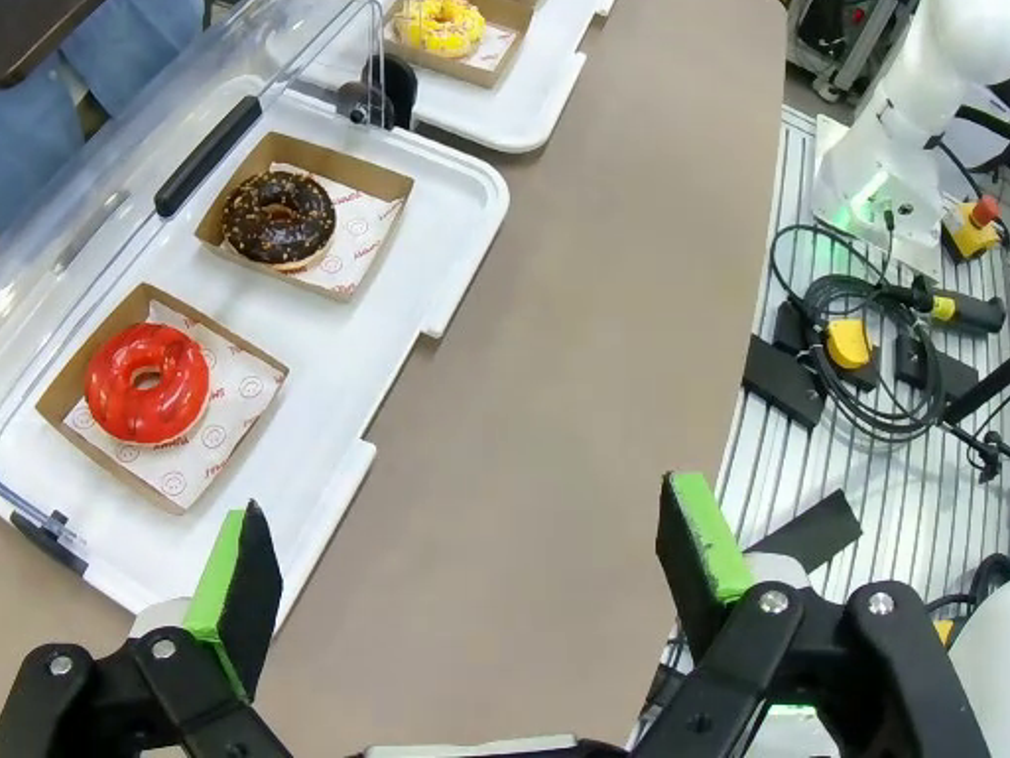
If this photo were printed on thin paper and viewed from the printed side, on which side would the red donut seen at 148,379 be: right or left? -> left
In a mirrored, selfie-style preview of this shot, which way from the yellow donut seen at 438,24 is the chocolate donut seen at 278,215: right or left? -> right
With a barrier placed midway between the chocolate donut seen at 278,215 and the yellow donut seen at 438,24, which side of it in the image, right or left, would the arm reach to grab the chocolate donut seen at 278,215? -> left
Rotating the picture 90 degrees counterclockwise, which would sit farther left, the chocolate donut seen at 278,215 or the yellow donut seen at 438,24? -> the yellow donut
